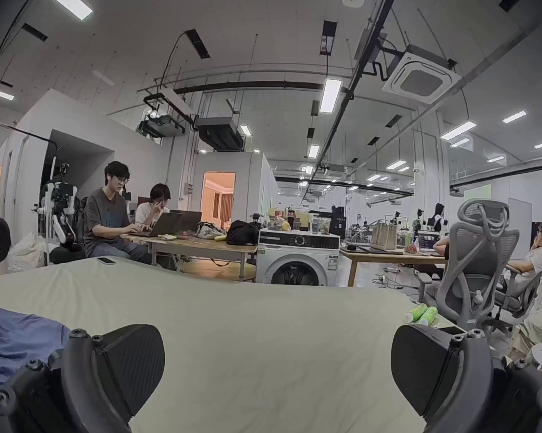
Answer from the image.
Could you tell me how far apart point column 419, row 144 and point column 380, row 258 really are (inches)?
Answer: roughly 245.6 in
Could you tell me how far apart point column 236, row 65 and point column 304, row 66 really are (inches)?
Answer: roughly 70.0 in
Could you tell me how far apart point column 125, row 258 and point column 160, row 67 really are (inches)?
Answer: roughly 243.6 in
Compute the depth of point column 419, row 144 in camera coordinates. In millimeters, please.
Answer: 5230 mm.
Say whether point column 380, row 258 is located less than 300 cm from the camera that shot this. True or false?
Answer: true
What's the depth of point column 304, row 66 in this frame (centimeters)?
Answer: Estimated at 418.6 cm.
